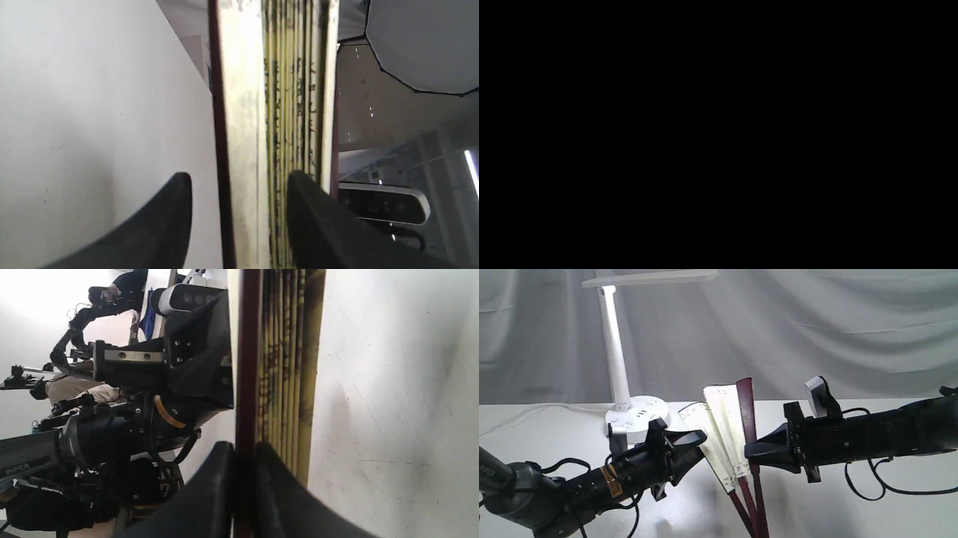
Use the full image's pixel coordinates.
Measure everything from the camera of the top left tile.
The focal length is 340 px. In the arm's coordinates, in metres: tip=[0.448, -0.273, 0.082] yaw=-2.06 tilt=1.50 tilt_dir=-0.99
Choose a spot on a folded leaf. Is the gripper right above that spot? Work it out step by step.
Folded leaf: at (243, 112)
Going straight down, the gripper lands at: (240, 196)
Offset right in the picture ≈ -0.028 m
Offset up in the picture ≈ 0.014 m
Picture right, in the arm's axes = (cos(yaw), sin(yaw)) = (cos(-2.06), sin(-2.06)) = (-0.470, -0.883)
Picture up, in the arm's axes = (-sin(yaw), cos(yaw)) = (0.883, -0.470)
Move = offset right · picture right + offset up · picture up = -0.028 · (-0.470, -0.883) + 0.014 · (0.883, -0.470) = (0.026, 0.018) m
New position = tip + move = (0.448, -0.273) + (0.026, 0.018) = (0.474, -0.255) m
Distance to move = √(0.026² + 0.018²) = 0.032 m
Lined up (within 0.02 m)? 0.032 ≥ 0.02, so no
